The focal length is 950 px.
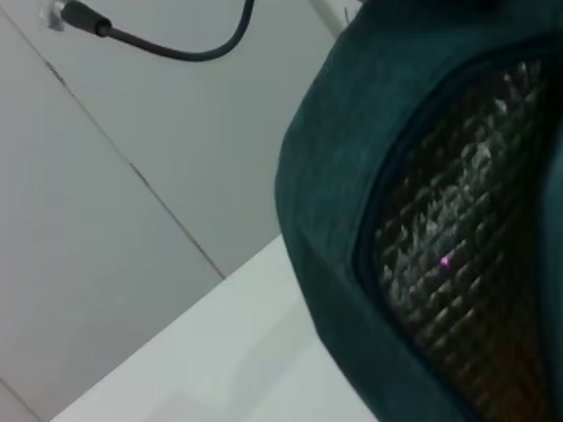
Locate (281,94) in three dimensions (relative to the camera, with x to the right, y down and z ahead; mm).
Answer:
(0, -180, 1474)

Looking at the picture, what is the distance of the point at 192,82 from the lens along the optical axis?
4.770 ft

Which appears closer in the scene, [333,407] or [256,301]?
[333,407]

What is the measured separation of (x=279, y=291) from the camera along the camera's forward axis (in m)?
0.660

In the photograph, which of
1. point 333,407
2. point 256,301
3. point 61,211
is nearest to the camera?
point 333,407

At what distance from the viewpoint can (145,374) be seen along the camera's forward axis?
26.48 inches

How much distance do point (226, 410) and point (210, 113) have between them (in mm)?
952

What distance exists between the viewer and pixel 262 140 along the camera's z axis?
4.884 feet

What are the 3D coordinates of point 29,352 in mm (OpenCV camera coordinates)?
(-398, 224, 1517)

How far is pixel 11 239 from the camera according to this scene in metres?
1.475

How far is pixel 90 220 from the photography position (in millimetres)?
1485

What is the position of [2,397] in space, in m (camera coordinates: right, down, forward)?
(-0.442, 0.297, 1.524)

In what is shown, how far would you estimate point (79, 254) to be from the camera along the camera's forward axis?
149.4 cm

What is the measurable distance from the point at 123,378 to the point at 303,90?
0.860 meters

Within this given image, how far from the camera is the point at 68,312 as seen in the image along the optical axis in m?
1.513

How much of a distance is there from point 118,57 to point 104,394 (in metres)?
0.836

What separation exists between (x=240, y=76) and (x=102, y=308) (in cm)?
42.8

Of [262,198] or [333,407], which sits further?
[262,198]

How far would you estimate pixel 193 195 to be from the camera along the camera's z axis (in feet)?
4.910

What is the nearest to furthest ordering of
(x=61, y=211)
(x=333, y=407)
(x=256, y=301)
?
(x=333, y=407) < (x=256, y=301) < (x=61, y=211)

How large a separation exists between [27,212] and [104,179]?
12.6 cm

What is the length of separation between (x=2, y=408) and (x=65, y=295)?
21.0cm
